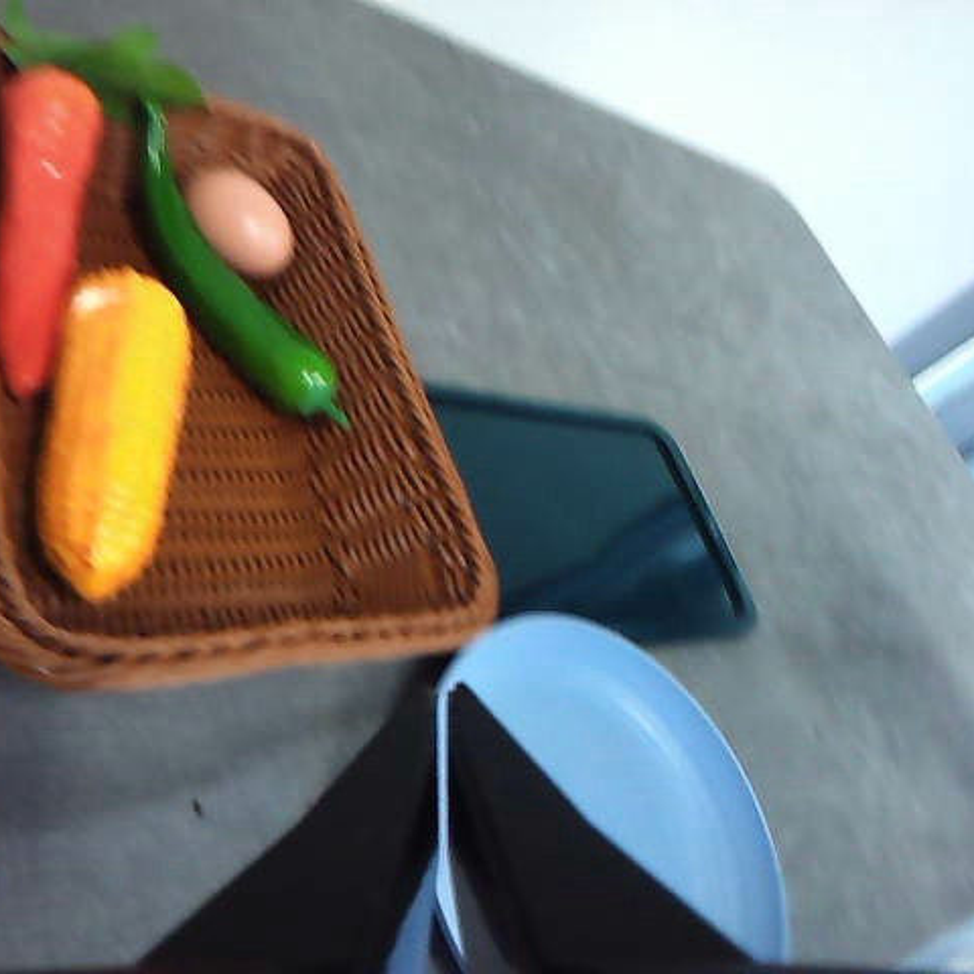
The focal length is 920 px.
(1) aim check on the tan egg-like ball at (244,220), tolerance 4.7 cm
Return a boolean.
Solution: False
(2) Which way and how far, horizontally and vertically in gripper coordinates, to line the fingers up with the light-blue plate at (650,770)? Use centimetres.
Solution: Right: 10.1 cm / down: 21.8 cm.
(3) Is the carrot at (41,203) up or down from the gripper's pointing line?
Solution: Up.
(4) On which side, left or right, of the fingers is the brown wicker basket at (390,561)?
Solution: Left.
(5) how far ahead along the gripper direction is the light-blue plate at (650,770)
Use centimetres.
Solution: 27.2 cm.
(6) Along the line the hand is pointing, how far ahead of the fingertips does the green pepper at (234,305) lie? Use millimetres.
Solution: 311 mm.
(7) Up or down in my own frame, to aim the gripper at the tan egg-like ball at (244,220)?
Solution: Up.
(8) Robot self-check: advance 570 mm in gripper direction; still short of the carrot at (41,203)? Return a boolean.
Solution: False
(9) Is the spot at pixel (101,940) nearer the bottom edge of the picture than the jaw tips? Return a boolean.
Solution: True.
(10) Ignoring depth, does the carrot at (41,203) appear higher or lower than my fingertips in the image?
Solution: Higher.
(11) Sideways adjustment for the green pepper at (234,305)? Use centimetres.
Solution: Left: 9.5 cm.
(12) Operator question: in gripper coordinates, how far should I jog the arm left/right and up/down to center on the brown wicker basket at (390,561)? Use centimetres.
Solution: Left: 2.3 cm / down: 9.4 cm.
